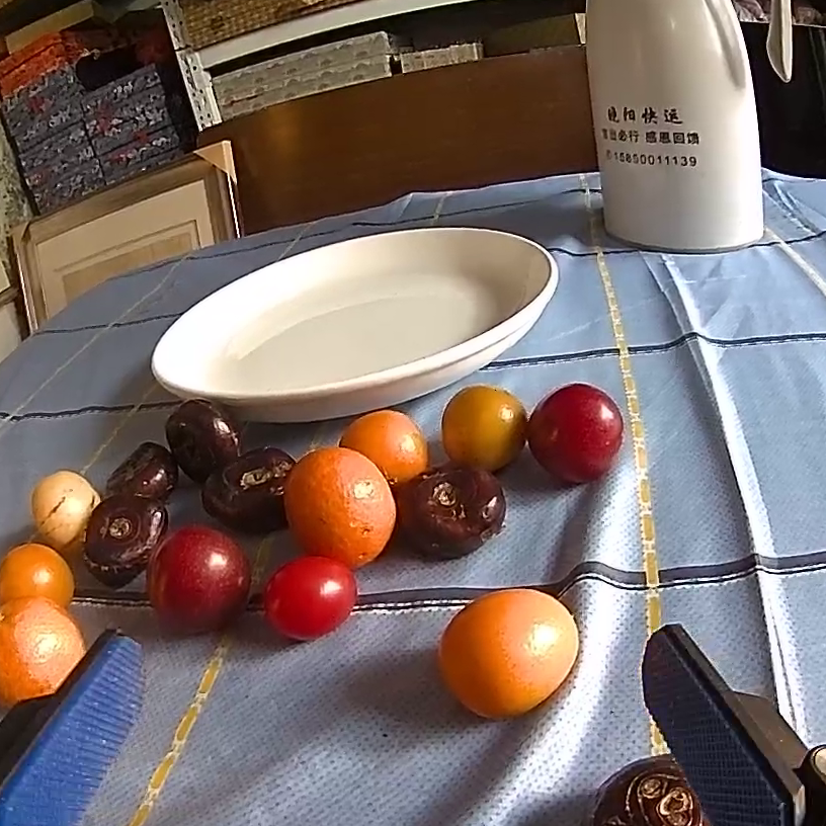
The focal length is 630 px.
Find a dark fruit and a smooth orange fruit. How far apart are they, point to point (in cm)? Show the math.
Dark fruit: pixel (450, 510), depth ≈ 22.7 cm
Smooth orange fruit: pixel (506, 652), depth ≈ 15.9 cm
Offset in the image plane ≈ 3.4 cm
Depth offset = 22.7 − 15.9 = 6.8 cm
Total distance = √(offset in the image plane² + depth offset²) = √(3.4² + 6.8²) = 7.6 cm
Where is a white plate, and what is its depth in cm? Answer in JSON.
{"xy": [349, 327], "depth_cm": 41.1}
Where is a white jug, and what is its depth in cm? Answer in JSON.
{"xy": [670, 72], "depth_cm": 35.2}
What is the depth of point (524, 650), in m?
0.16
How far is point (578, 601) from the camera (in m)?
0.19
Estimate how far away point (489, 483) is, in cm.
23.3
